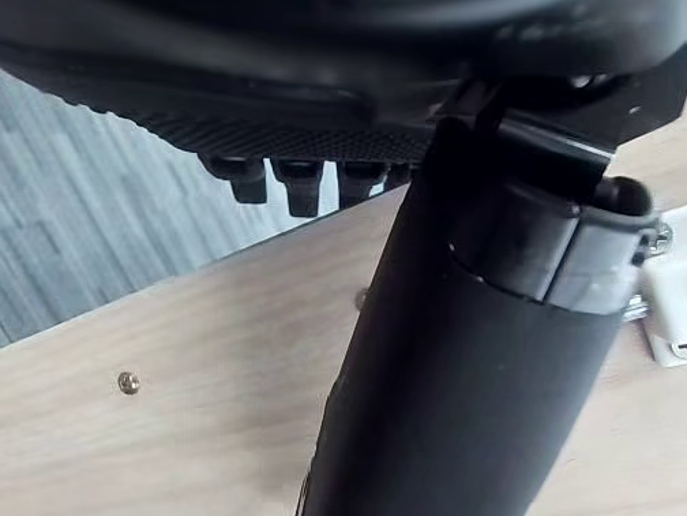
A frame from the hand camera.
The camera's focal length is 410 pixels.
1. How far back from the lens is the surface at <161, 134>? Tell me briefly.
Approximately 7.2 cm.
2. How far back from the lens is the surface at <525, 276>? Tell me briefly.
Approximately 4.3 cm.
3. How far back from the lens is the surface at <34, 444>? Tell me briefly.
Approximately 18.1 cm.
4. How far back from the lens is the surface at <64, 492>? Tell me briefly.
Approximately 17.7 cm.
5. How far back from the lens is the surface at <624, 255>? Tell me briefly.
Approximately 4.2 cm.
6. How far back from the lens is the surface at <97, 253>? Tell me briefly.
Approximately 91.7 cm.
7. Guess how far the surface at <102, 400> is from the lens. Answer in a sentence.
It's 16.7 cm away.
